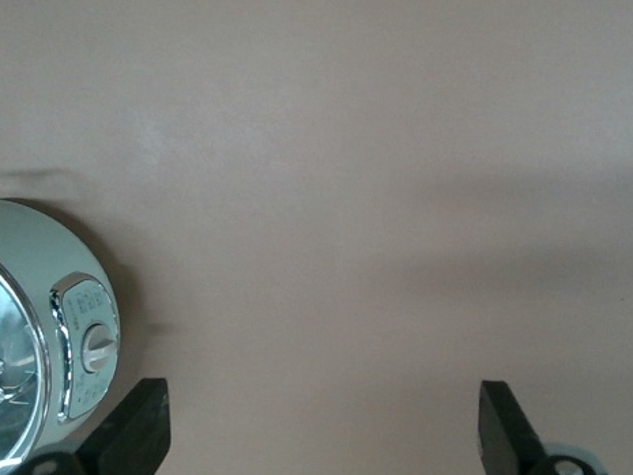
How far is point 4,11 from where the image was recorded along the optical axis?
518 millimetres

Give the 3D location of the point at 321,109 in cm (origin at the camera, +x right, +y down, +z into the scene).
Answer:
(0.6, -12.4, 50.5)

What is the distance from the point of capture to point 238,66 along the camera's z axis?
1.660 ft

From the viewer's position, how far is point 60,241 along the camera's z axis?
48.9 centimetres

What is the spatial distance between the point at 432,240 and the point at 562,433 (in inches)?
9.45

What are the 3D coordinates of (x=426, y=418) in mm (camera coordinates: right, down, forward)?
(112, 183, 536)

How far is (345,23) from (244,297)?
0.932ft

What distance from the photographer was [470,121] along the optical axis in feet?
1.622

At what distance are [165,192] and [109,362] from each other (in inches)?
6.47

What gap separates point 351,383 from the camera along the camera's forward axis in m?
0.538

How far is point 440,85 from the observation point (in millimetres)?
492

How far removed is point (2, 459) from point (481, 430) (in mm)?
470

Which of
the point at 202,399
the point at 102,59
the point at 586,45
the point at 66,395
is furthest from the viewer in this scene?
the point at 202,399

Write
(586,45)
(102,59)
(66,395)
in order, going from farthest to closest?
(102,59) → (586,45) → (66,395)

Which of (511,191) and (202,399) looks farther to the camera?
(202,399)

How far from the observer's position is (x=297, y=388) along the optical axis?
0.543m

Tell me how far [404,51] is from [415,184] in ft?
0.420

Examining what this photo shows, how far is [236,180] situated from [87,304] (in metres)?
0.170

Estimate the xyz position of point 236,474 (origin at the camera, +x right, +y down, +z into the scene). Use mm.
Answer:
(-81, 243, 561)

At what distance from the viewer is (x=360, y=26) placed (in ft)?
1.612

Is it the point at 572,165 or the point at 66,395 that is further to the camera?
the point at 572,165

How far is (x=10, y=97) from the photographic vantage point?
52.9 centimetres
